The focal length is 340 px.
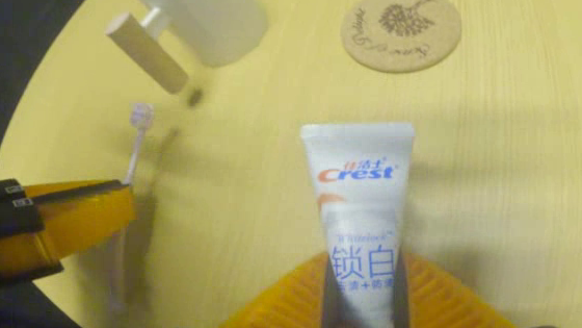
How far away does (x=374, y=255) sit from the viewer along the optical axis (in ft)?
0.411

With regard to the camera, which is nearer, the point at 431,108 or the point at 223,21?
the point at 431,108

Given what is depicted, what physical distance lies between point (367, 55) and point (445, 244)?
145mm

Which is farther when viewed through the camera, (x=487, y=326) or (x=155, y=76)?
(x=155, y=76)

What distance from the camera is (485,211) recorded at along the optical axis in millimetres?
152

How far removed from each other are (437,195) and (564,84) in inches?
4.63

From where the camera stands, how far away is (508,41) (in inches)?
6.91

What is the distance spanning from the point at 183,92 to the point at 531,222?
270mm

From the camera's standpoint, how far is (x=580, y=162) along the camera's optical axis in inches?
5.32

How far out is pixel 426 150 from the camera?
0.176 meters

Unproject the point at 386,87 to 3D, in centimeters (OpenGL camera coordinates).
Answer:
(5.9, 5.4, -19.9)

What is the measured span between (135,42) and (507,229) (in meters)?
0.245

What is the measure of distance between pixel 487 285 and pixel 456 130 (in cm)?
10.1

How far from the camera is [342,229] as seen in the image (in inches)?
5.04

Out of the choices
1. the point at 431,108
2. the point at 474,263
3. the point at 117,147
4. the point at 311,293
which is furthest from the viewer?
the point at 117,147

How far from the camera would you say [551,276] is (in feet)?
0.412

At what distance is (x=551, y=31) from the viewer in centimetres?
16.3

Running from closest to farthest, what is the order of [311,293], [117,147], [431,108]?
[311,293] < [431,108] < [117,147]

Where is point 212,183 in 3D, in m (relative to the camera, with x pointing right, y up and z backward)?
(-0.054, -0.016, -0.223)

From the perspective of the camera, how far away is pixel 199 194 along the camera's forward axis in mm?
224

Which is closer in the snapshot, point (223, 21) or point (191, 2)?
point (191, 2)

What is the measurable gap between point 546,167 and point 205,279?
218mm

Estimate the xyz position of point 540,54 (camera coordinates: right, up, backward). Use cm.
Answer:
(16.2, 7.9, -16.3)
